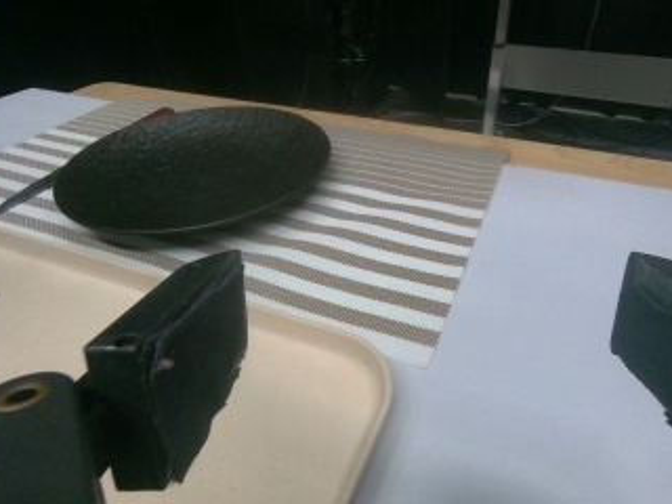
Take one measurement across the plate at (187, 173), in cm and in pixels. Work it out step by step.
Real span ≈ 20.2 cm
Opposite edges: (56, 194), (329, 146)
Span in pixels = sqrt((329 - 56)^2 + (194 - 146)^2) = 277 px
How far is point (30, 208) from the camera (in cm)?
35.0
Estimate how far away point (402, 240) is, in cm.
31.1
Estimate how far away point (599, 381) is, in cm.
22.2
